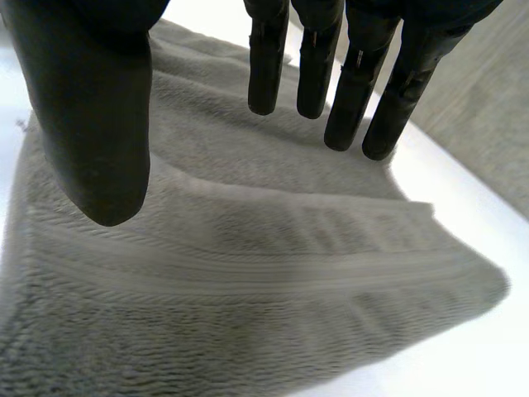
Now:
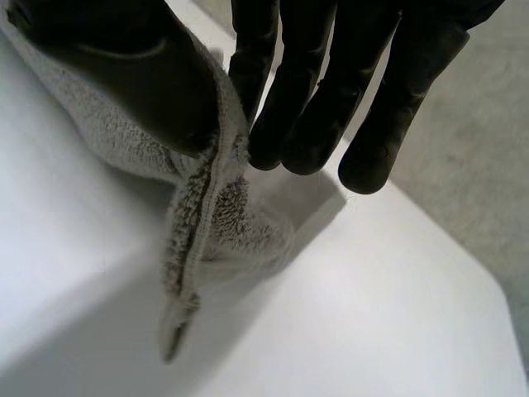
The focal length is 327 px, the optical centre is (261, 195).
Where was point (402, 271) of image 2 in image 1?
out of view
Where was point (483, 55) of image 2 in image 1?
out of view
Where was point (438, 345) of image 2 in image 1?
out of view
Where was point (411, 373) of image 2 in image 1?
out of view
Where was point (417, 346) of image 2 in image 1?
out of view
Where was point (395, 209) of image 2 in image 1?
out of view
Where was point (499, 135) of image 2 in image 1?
out of view
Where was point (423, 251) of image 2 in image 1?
out of view
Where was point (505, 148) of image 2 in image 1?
out of view
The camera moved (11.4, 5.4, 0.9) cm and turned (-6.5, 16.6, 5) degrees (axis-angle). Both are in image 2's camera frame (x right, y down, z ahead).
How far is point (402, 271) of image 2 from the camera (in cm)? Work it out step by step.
In image 1: out of view, so can't triangulate
Estimated depth: about 45.8 cm
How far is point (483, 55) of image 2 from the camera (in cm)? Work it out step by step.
In image 1: out of view, so can't triangulate
Estimated depth: about 52.6 cm
